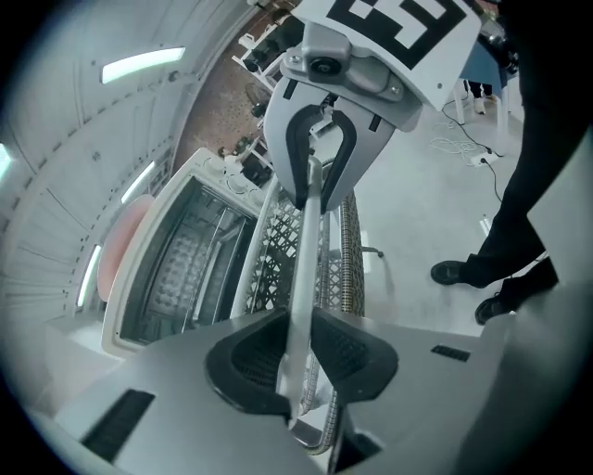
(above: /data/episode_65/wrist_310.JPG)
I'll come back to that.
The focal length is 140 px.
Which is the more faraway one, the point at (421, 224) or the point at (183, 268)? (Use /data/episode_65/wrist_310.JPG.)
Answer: the point at (421, 224)
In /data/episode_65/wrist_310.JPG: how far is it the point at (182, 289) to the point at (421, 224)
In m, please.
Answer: 1.188 metres
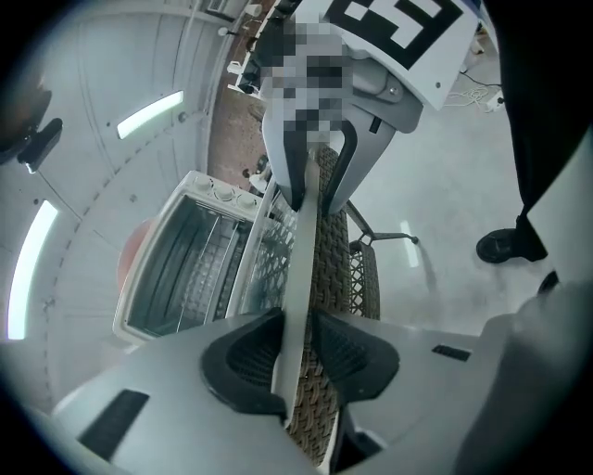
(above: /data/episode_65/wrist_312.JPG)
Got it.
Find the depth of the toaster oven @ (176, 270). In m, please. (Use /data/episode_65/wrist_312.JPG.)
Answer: 0.359 metres
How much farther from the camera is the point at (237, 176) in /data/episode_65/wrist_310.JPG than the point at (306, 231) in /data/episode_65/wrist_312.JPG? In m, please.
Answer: 0.179 metres
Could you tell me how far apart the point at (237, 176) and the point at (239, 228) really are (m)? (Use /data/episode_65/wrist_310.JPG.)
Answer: 0.139 metres
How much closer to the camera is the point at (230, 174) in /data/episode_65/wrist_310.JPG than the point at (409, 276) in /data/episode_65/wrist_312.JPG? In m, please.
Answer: 0.279 metres
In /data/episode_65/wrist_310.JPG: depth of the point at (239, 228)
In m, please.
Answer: 0.374 metres
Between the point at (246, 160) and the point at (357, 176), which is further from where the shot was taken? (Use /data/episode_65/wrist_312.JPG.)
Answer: the point at (246, 160)
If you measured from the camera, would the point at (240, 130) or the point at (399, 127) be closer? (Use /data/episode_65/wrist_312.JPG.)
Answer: the point at (399, 127)
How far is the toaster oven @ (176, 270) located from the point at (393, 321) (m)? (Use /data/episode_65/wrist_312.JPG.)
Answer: 0.941 metres
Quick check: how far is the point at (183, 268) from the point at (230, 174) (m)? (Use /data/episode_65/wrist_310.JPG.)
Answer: 0.324 metres
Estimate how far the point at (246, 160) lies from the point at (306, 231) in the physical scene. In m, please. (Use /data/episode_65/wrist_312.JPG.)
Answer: 4.112 metres
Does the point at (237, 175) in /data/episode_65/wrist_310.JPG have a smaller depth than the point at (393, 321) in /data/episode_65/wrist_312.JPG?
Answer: yes
